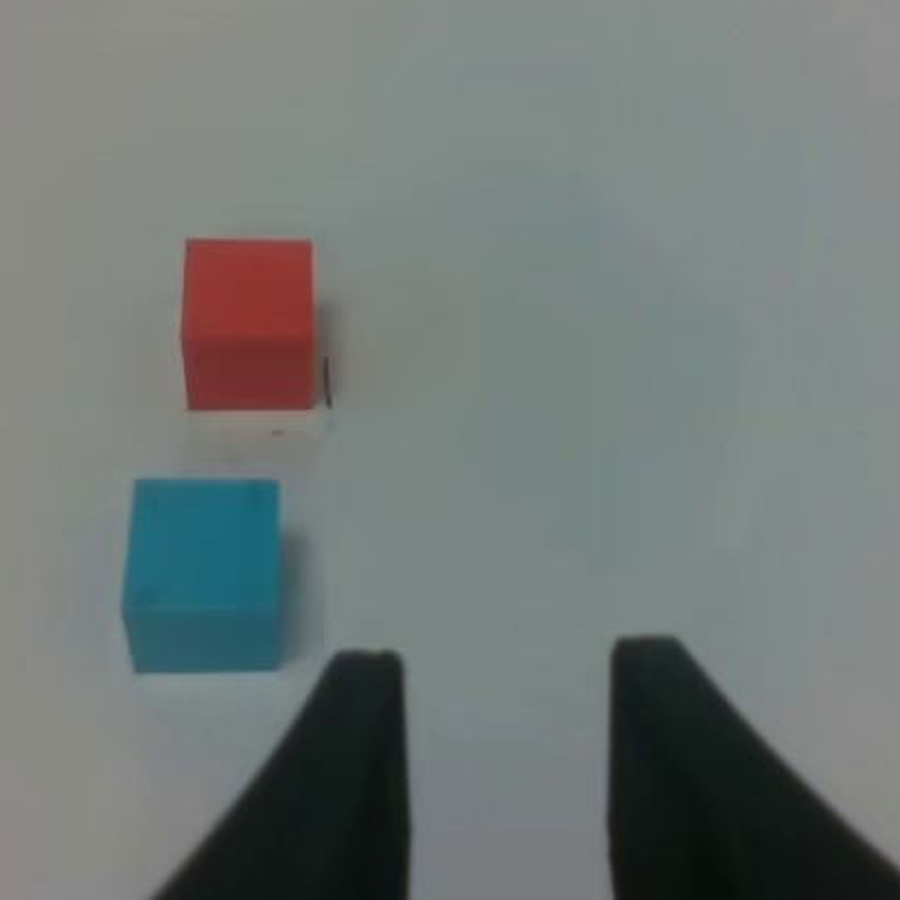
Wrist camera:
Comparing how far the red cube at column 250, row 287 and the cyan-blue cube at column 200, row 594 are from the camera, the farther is the red cube.
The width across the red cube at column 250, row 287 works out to 1.5 in.
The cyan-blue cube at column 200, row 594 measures 1.6 in across.
